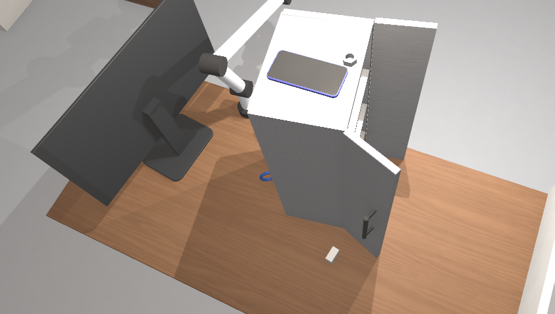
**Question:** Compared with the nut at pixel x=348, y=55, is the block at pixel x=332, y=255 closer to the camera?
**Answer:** no

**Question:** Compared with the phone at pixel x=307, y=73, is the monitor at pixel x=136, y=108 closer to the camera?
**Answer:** no

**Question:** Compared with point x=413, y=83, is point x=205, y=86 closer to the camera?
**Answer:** no

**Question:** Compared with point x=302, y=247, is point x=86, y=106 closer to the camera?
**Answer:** yes

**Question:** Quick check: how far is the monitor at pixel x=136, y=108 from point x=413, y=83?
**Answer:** 75 cm

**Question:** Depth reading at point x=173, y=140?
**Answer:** 148 cm

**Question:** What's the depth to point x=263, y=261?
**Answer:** 137 cm

